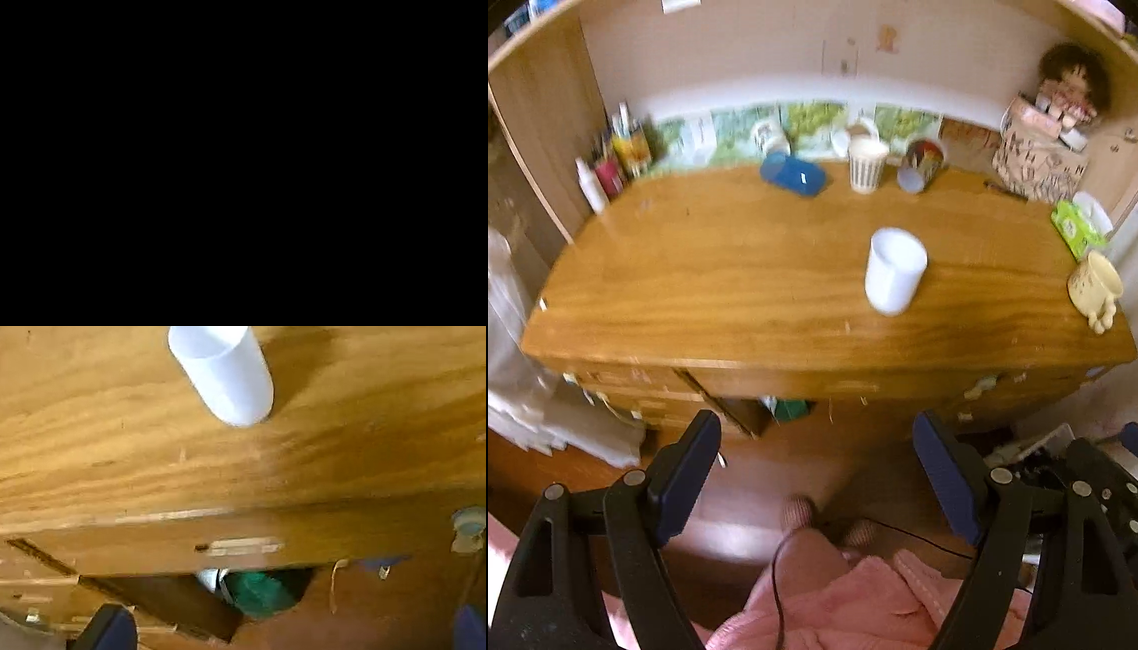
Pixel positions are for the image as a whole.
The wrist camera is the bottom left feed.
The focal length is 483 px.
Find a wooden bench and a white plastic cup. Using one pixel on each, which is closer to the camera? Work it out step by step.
Wooden bench: pixel (447, 366), depth ≈ 36.5 cm
White plastic cup: pixel (222, 370), depth ≈ 31.9 cm
Comparison: 31.9 < 36.5
Answer: white plastic cup
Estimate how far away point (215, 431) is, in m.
0.384
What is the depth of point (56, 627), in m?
0.889
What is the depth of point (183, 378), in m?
0.423
